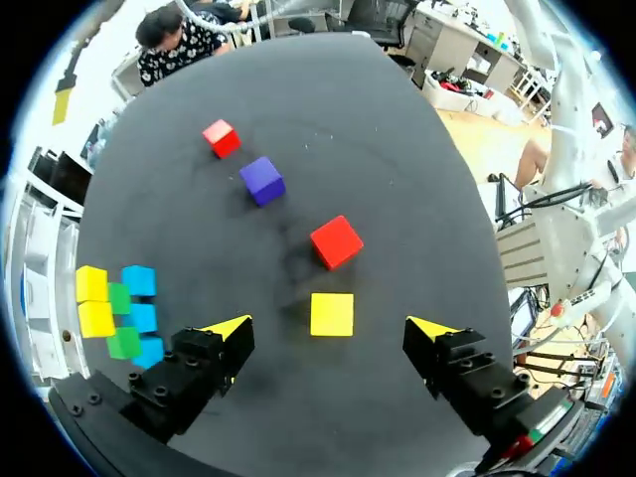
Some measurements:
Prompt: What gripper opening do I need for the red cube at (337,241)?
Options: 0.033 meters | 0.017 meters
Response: 0.033 meters

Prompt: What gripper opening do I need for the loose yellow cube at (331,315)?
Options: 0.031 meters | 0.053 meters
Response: 0.031 meters

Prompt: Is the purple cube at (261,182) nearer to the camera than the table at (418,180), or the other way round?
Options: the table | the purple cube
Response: the purple cube

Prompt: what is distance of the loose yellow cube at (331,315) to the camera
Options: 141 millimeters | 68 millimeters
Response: 141 millimeters

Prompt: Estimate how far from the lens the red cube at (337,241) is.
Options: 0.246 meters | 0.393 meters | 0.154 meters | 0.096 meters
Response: 0.154 meters

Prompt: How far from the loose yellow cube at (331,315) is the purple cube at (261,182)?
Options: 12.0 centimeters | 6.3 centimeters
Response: 12.0 centimeters

